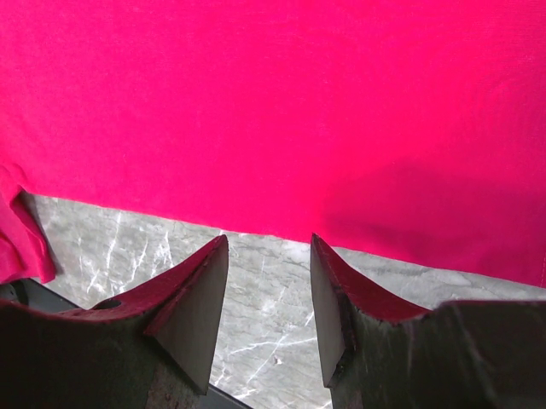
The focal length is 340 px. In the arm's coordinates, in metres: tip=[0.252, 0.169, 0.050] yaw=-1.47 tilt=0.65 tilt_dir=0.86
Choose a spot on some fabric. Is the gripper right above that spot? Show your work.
Fabric: at (376, 125)
Where the gripper would land: (303, 211)
Offset right in the image: about 0.034 m
Offset up in the image: about 0.049 m
Image right, in the arm's axes = (cos(yaw), sin(yaw)) = (cos(-1.47), sin(-1.47)) = (0.101, -0.995)
Image up, in the arm's axes = (-sin(yaw), cos(yaw)) = (0.995, 0.101)
Move = offset right * image right + offset up * image up = 0.034 * (0.101, -0.995) + 0.049 * (0.995, 0.101) = (0.052, -0.029) m
Target = tip + move = (0.252, 0.169) + (0.052, -0.029) = (0.304, 0.140) m
Distance to move = sqrt(0.052^2 + (-0.029)^2) = 0.060 m
Lined up (within 0.02 m)? 0.060 >= 0.02, so no
